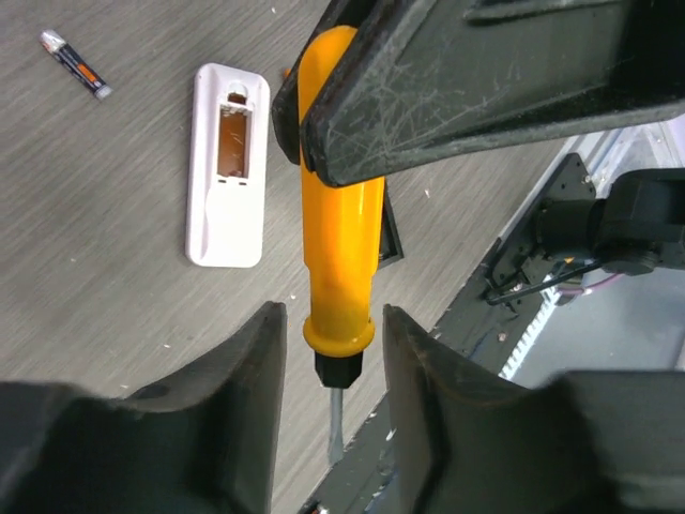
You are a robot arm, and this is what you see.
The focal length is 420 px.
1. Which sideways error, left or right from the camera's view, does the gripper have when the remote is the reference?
right
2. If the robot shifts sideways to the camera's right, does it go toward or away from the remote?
away from
